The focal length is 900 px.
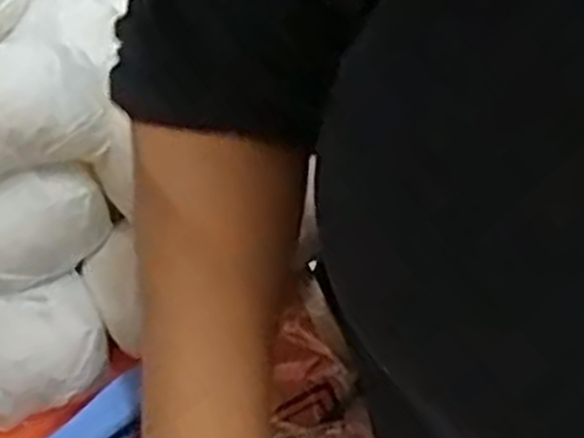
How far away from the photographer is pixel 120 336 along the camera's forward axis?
1.644 feet

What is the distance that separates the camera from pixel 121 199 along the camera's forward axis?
1.659 ft

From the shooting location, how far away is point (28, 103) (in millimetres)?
448

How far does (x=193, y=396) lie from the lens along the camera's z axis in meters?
0.380

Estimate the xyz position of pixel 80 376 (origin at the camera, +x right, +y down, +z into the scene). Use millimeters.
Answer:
(-112, 84, 481)

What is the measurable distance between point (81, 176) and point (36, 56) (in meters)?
0.063

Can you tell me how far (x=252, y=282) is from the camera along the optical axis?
1.252 ft

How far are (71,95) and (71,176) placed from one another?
42 mm

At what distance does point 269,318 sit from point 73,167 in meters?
0.150

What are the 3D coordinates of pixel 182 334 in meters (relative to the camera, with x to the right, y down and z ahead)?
(-0.046, 0.049, 0.379)

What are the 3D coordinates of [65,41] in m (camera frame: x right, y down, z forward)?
(-0.121, -0.095, 0.500)

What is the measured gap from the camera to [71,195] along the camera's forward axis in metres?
0.473

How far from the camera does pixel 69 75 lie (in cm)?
46.2

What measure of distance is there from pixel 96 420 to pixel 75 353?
3.7cm

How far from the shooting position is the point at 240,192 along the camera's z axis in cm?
37.1

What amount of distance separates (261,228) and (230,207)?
0.057 feet

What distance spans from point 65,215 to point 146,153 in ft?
0.374

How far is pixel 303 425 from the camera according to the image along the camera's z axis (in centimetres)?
47.4
